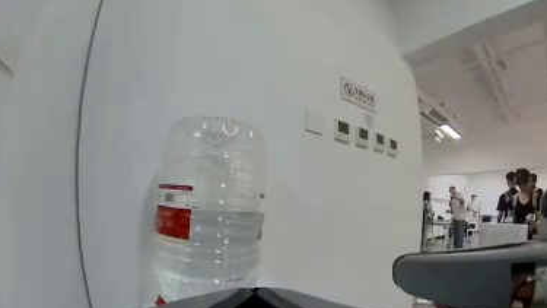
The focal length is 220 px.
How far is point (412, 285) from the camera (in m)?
0.111
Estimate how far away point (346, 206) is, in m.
0.921
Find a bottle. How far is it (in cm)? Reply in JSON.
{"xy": [207, 210], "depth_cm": 41.6}
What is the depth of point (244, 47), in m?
0.741
